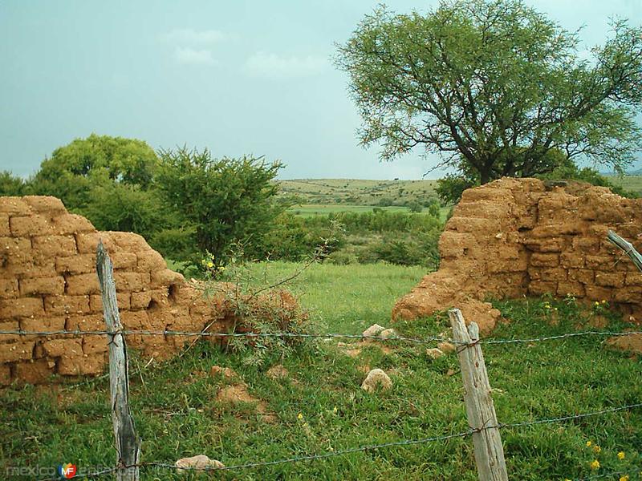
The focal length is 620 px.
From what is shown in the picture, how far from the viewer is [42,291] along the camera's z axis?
6.25 m

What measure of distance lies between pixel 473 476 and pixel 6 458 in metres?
3.55

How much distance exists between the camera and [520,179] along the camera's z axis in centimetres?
1055

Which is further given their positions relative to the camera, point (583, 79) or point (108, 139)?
point (108, 139)

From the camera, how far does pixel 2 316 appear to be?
6.10 m

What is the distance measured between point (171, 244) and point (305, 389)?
1244 centimetres

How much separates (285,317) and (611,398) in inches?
140

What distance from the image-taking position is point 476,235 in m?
9.77

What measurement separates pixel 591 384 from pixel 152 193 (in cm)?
1554

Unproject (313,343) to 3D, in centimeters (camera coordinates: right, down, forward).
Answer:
(-9, 117, 705)

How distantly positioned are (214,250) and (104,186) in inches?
264

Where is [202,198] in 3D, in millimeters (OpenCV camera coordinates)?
(-3301, -1175, 17391)

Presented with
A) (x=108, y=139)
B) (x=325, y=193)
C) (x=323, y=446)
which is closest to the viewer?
(x=323, y=446)

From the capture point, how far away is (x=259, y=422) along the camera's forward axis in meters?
5.50

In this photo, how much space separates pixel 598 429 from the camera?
5.72m

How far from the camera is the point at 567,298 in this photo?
372 inches

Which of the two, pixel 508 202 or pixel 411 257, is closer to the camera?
pixel 508 202

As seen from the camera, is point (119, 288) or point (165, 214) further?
point (165, 214)

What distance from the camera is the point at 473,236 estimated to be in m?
9.75

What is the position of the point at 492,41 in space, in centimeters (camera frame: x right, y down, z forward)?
(556, -647, 2022)

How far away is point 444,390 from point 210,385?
2.39 m

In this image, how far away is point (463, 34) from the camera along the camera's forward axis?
63.5ft

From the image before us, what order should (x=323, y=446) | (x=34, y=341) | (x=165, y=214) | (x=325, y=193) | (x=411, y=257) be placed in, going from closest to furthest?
(x=323, y=446), (x=34, y=341), (x=165, y=214), (x=411, y=257), (x=325, y=193)
